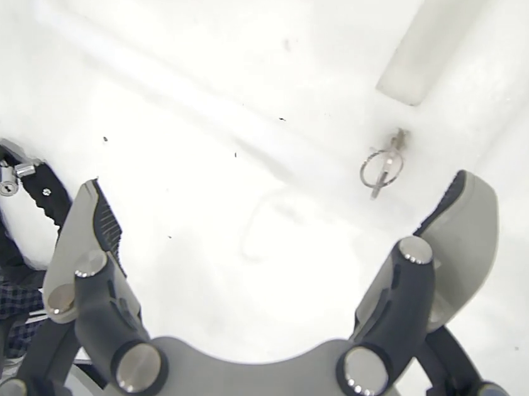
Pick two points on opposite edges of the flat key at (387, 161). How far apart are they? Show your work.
Real span ≈ 1.7 cm
Edges: (376, 149), (399, 174)
Apparent span = sqrt((399 - 376)^2 + (174 - 149)^2) = 34 px
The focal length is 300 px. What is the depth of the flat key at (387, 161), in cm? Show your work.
Distance = focal length * real span / apparent span = 300 * 1.7 / 34 = 15.0 cm
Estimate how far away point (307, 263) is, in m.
0.227
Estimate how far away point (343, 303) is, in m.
0.225
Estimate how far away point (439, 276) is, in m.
0.081
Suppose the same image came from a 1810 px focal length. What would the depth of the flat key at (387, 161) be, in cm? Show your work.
Distance = focal length * real span / apparent span = 1810 * 1.7 / 34 = 90.5 cm
